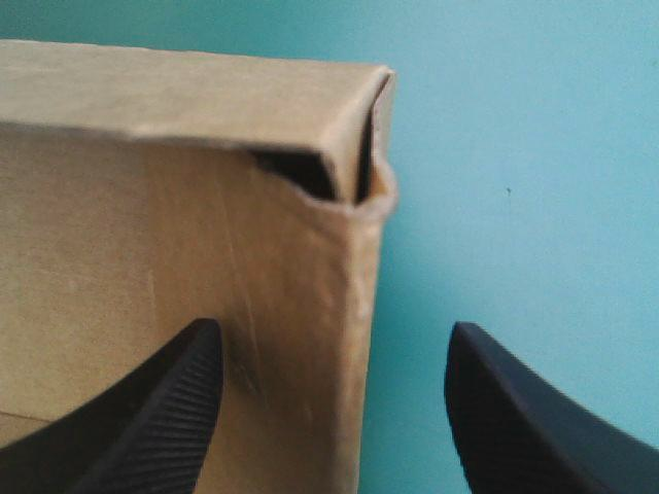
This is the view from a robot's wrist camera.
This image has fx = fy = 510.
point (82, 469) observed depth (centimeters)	6.3
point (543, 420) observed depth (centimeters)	7.9
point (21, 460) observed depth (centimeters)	6.4
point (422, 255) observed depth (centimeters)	24.2
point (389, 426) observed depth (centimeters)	23.8
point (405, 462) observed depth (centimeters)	23.5
